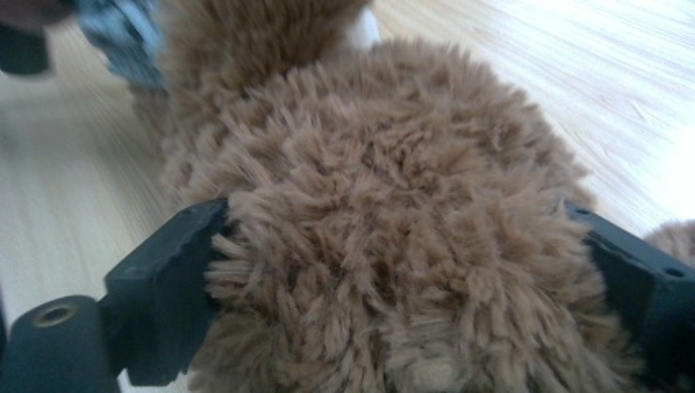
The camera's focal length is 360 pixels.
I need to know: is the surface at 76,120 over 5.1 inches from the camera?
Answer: Yes
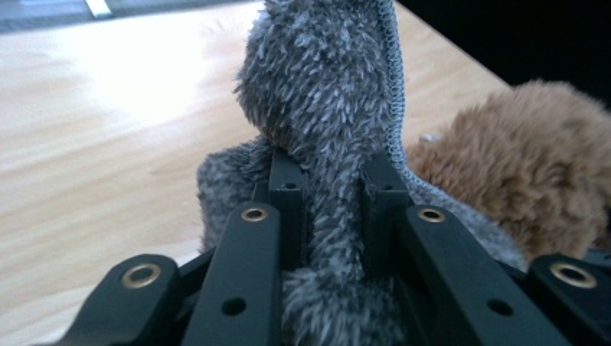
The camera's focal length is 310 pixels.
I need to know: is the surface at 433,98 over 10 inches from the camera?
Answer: Yes
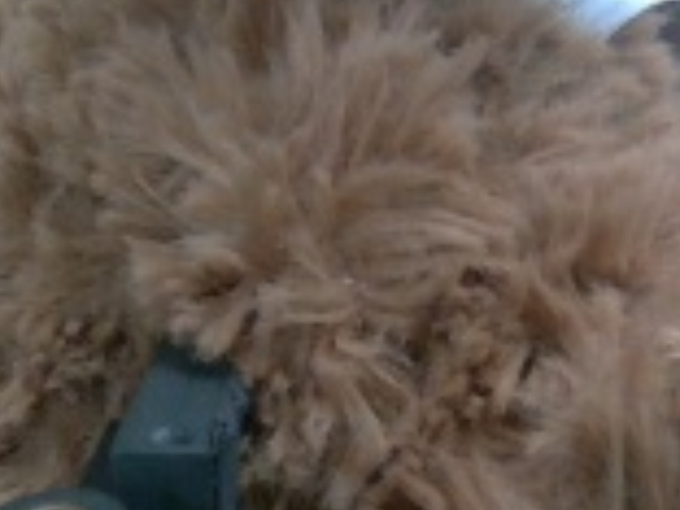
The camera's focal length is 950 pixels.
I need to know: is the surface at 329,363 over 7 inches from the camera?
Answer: No
